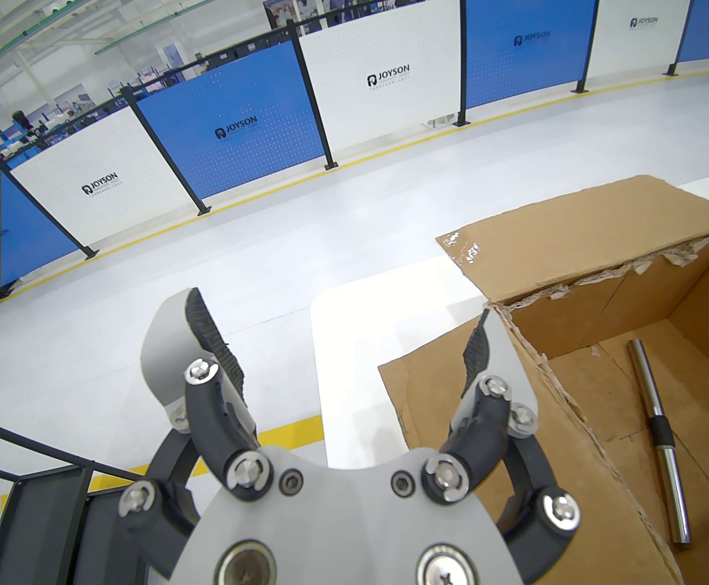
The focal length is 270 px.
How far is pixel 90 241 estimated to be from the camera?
2708mm

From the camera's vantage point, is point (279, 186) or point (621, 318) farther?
point (279, 186)

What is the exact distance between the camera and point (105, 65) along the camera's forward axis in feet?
8.47

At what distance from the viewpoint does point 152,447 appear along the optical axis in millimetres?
1135

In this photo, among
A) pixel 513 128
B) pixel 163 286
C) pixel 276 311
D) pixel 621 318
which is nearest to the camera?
pixel 621 318

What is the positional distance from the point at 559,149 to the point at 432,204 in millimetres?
1165

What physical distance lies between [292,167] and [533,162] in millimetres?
2098

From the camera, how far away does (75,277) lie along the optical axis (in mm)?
2477

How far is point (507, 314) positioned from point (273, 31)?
2820 millimetres

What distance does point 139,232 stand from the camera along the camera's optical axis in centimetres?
276.9

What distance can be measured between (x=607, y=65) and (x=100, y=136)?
5.24 m

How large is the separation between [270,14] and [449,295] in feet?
12.16

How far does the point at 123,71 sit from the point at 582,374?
14.584ft

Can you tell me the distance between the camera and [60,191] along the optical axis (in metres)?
2.32

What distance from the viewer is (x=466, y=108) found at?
2.60 m

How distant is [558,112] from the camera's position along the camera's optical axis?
2.42m

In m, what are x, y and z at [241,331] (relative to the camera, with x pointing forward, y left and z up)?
(1.471, 0.565, -0.182)

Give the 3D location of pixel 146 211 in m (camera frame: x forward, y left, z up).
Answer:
(2.631, 2.016, 0.896)

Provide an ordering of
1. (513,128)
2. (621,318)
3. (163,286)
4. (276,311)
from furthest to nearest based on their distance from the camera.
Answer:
1. (513,128)
2. (163,286)
3. (276,311)
4. (621,318)

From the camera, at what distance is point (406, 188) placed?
2059 mm

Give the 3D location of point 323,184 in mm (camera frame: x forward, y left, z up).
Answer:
(2460, 183, 1062)

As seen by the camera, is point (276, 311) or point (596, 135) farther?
point (596, 135)

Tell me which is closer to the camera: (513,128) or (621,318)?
(621,318)
